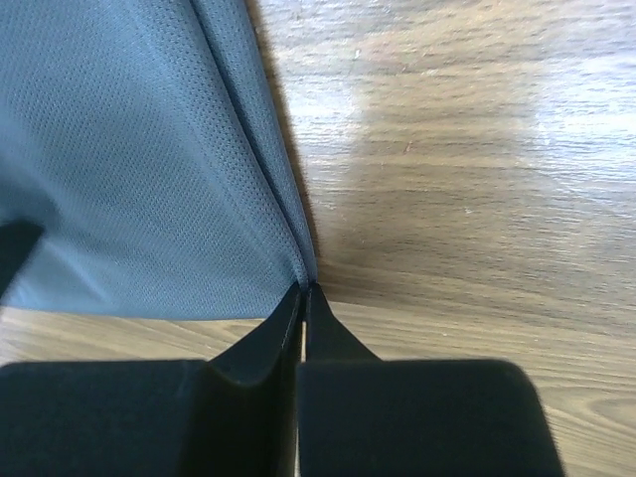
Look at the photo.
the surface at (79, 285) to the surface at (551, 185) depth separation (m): 0.089
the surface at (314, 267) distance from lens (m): 0.140
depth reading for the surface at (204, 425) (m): 0.037
